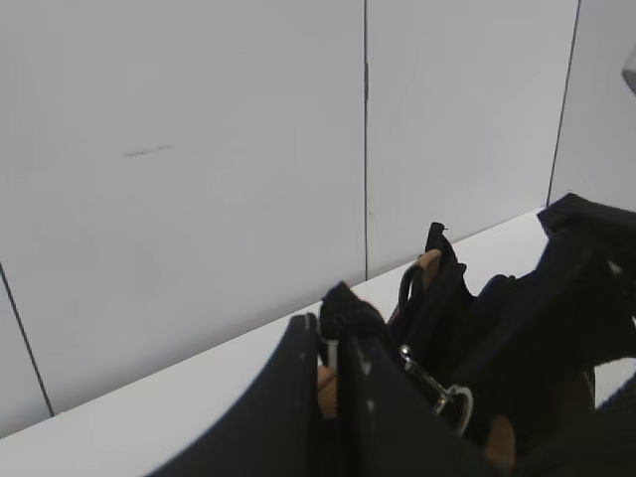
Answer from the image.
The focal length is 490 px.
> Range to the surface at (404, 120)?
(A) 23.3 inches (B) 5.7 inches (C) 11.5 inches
A
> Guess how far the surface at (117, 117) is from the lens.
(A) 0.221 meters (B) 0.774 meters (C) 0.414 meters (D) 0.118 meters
C
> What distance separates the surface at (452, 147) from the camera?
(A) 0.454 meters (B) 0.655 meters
B
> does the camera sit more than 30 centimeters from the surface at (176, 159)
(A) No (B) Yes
B
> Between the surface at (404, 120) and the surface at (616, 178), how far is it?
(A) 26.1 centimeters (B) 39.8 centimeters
B
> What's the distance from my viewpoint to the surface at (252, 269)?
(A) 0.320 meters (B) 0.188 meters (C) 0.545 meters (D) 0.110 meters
C
